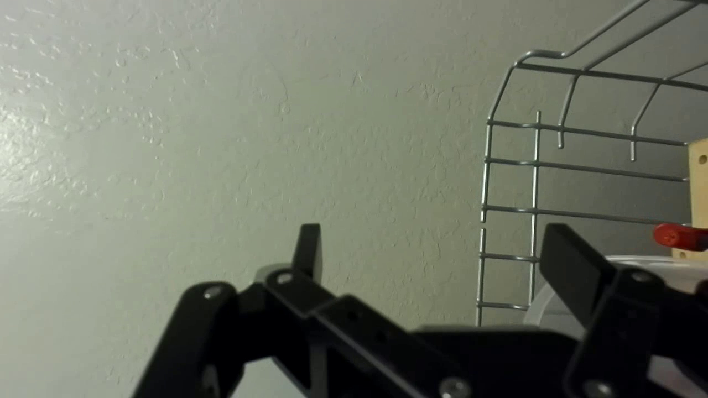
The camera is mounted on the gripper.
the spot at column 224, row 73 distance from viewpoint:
45.4 cm.
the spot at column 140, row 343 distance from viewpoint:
42.0 cm.
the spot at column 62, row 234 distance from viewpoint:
42.2 cm.
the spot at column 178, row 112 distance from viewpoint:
44.5 cm.
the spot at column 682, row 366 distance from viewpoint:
11.6 cm.
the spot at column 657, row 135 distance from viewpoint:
46.7 cm.
